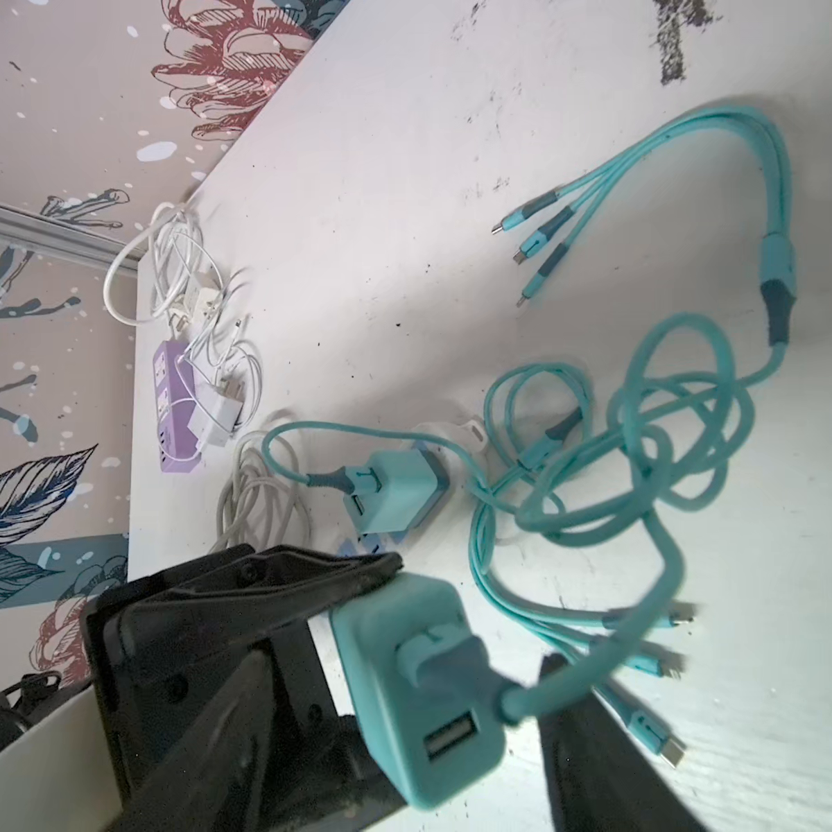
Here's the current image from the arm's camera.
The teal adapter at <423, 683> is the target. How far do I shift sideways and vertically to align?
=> Adjust 0.005 meters right and 0.004 meters down.
